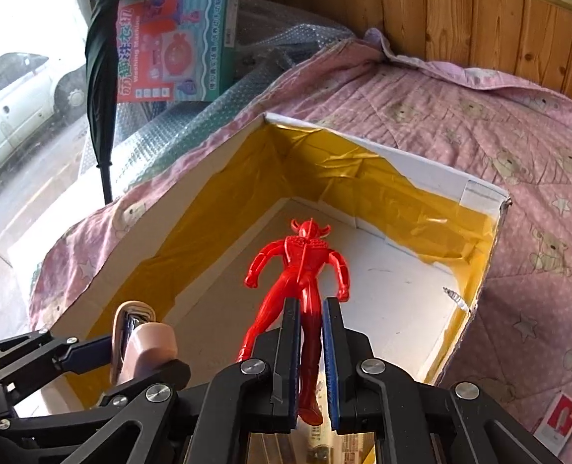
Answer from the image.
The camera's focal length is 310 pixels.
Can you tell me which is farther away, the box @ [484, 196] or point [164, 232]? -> Point [164, 232].
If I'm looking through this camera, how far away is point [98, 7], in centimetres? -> 40.3cm.
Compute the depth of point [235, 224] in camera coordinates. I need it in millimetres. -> 311mm.
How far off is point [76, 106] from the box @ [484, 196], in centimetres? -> 459.7cm.
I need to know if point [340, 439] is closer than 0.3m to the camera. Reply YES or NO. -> YES.
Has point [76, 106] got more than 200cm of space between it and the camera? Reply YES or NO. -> YES.
